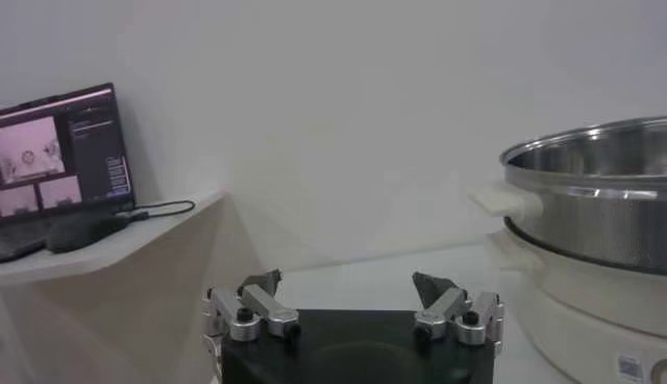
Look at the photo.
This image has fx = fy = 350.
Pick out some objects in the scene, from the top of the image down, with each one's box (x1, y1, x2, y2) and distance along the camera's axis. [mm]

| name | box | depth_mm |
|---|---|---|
| black laptop | [0, 83, 134, 262] | 733 |
| black computer mouse | [46, 212, 131, 254] | 465 |

